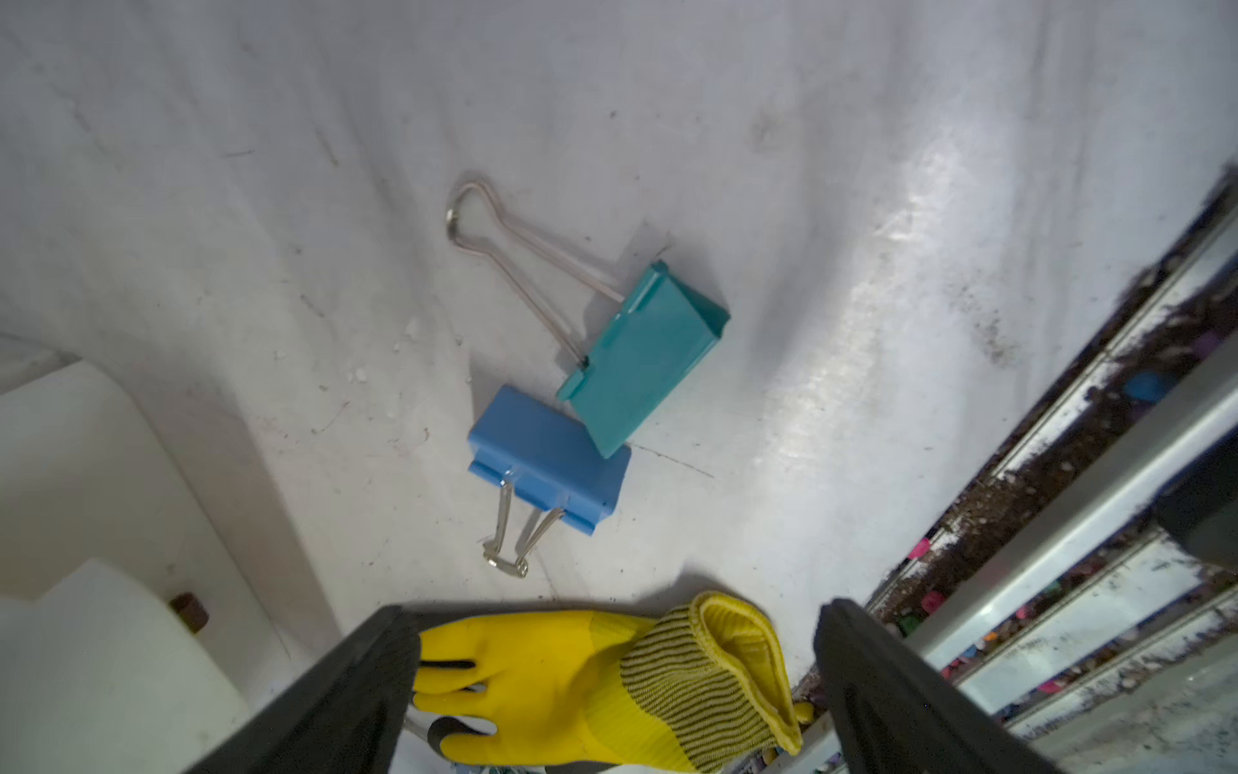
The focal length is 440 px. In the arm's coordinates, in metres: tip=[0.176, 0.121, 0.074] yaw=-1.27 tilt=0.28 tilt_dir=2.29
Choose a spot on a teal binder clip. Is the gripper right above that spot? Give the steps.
Teal binder clip: at (668, 324)
Spot straight below the gripper: (662, 430)
Error right in the image ≈ 0.001 m
Error up in the image ≈ 0.044 m
Image right, in the arm's axes = (cos(yaw), sin(yaw)) = (cos(-1.27), sin(-1.27)) = (0.296, -0.955)
Image up, in the arm's axes = (-sin(yaw), cos(yaw)) = (0.955, 0.296)
Move = error right * image right + error up * image up = 0.001 * (0.296, -0.955) + 0.044 * (0.955, 0.296) = (0.042, 0.012) m
Target = tip + move = (0.176, 0.121) + (0.042, 0.012) = (0.218, 0.133) m
Distance to move = sqrt(0.042^2 + 0.012^2) = 0.044 m
Lined up (within 0.02 m)? 0.044 >= 0.02, so no
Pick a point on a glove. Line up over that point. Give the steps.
Glove: at (603, 686)
Spot straight below the gripper: (662, 430)
Error right in the image ≈ -0.014 m
Error up in the image ≈ -0.121 m
Image right, in the arm's axes = (cos(yaw), sin(yaw)) = (cos(-1.27), sin(-1.27)) = (0.296, -0.955)
Image up, in the arm's axes = (-sin(yaw), cos(yaw)) = (0.955, 0.296)
Move = error right * image right + error up * image up = -0.014 * (0.296, -0.955) + (-0.121) * (0.955, 0.296) = (-0.120, -0.022) m
Target = tip + move = (0.176, 0.121) + (-0.120, -0.022) = (0.056, 0.099) m
Distance to move = sqrt((-0.120)^2 + (-0.022)^2) = 0.122 m
Lined up to begin with (within 0.02 m)? 0.122 >= 0.02, so no
